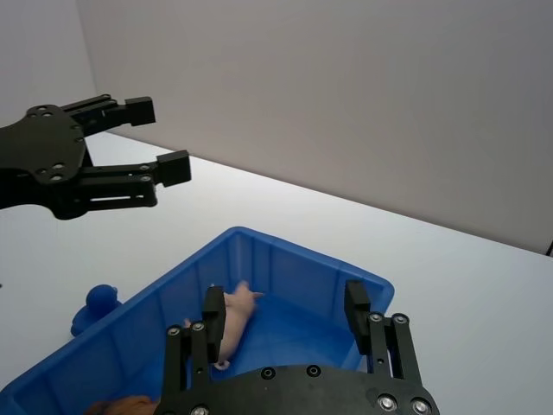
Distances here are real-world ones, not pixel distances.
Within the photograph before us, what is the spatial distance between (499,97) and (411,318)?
0.951 ft

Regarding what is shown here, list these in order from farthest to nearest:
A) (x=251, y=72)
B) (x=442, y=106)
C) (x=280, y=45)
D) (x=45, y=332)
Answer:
(x=251, y=72)
(x=280, y=45)
(x=442, y=106)
(x=45, y=332)

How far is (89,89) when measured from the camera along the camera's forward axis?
0.775 m

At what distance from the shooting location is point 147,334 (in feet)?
0.942

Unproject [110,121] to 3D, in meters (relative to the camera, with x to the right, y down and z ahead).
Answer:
(-0.116, -0.061, 0.238)

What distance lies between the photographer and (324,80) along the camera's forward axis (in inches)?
20.61

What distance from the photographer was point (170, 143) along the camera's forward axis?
763mm

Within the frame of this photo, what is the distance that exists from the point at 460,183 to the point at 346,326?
0.283m

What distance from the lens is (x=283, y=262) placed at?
347mm

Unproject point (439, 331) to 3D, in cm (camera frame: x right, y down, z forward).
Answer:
(16.6, 12.5, 34.2)

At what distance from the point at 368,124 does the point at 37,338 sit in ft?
1.612

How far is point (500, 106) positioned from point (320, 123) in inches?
9.76

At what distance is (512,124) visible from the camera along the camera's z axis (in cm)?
41.7

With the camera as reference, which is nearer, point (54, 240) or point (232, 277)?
point (232, 277)

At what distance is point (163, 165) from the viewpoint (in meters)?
0.198

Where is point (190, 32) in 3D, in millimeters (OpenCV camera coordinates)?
(-151, -314, 605)

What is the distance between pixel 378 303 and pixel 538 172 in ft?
1.018

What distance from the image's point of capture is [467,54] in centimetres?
41.4

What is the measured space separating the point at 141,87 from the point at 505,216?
719 mm

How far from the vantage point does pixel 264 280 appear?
1.225ft

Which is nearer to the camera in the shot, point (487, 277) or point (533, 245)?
point (487, 277)

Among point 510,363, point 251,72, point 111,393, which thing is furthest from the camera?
point 251,72
